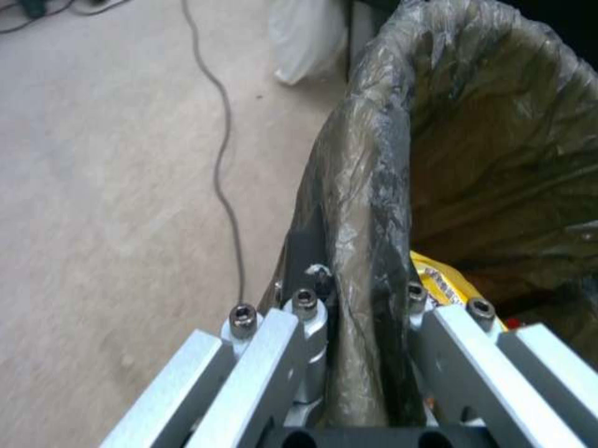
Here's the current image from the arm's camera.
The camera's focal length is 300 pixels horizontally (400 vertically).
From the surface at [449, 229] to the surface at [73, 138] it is 99.4 centimeters.
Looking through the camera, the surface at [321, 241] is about 13.1 centimeters away.
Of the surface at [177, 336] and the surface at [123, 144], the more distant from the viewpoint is the surface at [123, 144].
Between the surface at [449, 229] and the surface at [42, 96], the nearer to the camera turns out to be the surface at [449, 229].
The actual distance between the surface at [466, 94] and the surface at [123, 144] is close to 87.0 centimeters.
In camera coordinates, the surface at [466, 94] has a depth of 17.2 centimeters.
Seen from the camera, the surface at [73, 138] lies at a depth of 85.0 centimeters.
